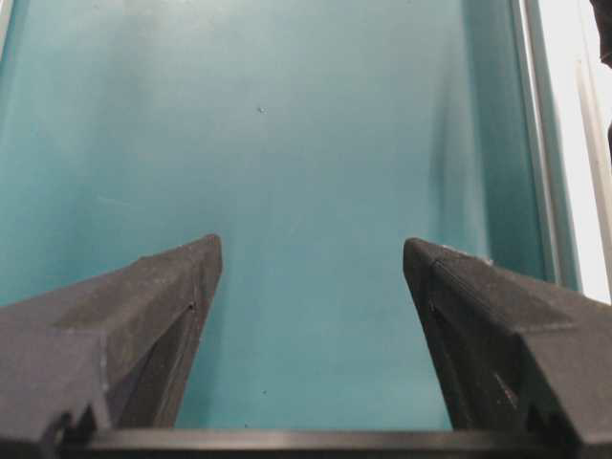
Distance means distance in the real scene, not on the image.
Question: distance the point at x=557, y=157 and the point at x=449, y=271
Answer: 144 millimeters

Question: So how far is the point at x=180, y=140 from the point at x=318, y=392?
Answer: 123 millimeters

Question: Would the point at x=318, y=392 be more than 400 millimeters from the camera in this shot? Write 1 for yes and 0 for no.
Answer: 0

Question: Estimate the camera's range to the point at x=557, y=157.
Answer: 245 millimeters

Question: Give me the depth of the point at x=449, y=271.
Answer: 126 millimeters

